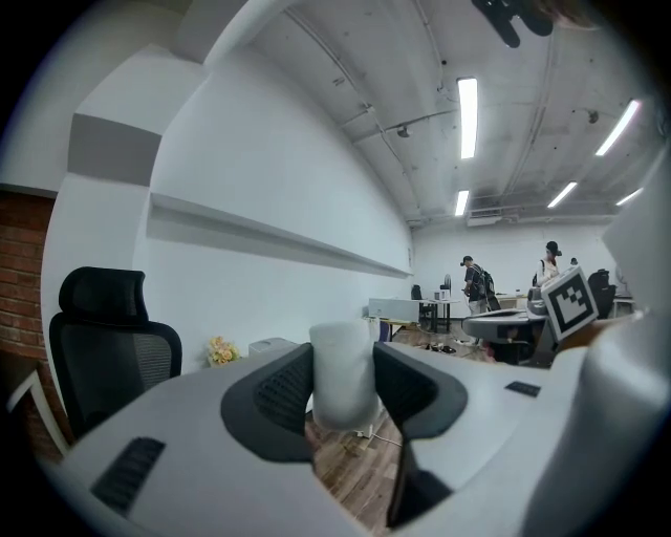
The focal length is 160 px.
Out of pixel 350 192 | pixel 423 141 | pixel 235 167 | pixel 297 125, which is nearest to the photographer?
pixel 235 167

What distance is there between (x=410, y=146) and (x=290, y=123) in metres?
2.000

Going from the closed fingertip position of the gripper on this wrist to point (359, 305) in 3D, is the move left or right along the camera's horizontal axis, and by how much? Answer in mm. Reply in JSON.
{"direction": "right", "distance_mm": 261}

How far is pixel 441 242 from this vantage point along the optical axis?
4.355 metres

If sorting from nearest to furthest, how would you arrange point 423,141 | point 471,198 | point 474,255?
point 423,141, point 471,198, point 474,255

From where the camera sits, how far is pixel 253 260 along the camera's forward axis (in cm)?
88.8

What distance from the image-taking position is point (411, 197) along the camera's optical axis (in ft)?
10.329

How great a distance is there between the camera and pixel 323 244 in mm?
1265

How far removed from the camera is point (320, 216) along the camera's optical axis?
3.888 ft

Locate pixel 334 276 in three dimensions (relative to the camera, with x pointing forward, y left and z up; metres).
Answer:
(1.559, 0.027, -0.080)

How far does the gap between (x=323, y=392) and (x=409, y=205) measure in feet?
13.455

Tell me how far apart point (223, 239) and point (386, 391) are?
0.955 m

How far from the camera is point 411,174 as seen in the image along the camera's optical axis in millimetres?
2659

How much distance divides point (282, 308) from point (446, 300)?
10.904 feet

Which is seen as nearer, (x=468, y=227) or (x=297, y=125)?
(x=297, y=125)

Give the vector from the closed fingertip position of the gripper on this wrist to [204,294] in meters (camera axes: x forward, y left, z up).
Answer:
(0.541, 0.671, -0.076)

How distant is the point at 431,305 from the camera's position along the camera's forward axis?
12.155ft

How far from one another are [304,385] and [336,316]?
1519mm

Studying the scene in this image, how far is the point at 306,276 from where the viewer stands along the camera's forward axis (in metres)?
1.251

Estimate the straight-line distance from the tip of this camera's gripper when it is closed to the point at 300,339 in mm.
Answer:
1137

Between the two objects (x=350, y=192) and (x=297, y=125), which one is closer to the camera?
(x=297, y=125)

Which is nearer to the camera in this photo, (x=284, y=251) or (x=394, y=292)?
(x=284, y=251)

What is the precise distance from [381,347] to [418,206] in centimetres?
415.0

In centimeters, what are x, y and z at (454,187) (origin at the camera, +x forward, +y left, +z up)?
(283.2, -260.0, 181.1)

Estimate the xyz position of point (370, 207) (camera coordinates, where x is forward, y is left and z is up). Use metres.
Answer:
(2.074, -0.453, 0.844)

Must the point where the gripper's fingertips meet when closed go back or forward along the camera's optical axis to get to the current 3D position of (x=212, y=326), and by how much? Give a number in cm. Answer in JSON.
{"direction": "forward", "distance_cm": 55.3}

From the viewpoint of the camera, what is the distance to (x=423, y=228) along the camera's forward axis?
4684 mm
